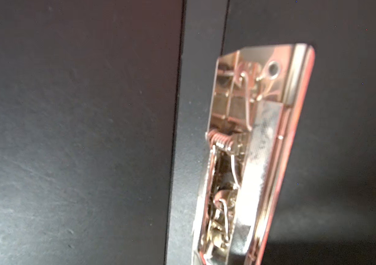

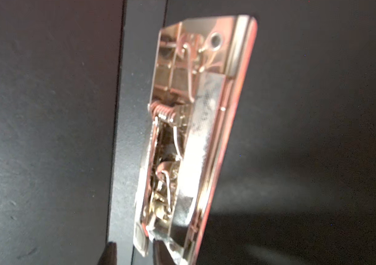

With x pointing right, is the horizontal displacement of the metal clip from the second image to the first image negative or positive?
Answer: positive
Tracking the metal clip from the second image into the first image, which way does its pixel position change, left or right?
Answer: right
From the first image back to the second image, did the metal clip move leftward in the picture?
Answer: yes
